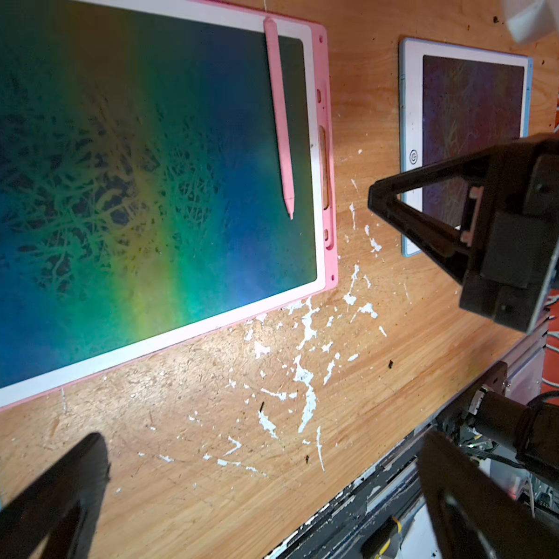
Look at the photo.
- Is the tablet at (49, 193) on the gripper's line, within 2 inches? Yes or no?
- no
- Determine the axial distance between the fingertips and the tablet at (49, 193).
- Still 4 inches.
- the pink stylus relative to the jaws, all three axes please
- The move is 0 inches right, 5 inches up and 7 inches forward.
